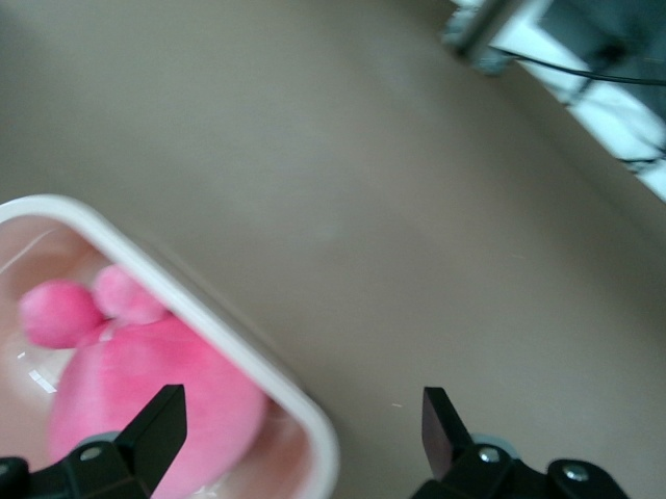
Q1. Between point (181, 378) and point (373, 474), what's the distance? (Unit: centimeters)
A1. Close to 25.6 centimeters.

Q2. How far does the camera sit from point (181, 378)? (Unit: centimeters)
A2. It's 31.2 centimeters away.

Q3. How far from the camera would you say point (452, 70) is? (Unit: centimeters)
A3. Somewhere near 45.8 centimeters.

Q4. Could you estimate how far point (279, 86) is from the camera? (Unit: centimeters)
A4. That's 44.3 centimeters.

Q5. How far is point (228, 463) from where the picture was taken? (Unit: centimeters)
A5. I'd estimate 33.3 centimeters.

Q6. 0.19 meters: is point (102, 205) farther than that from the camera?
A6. yes

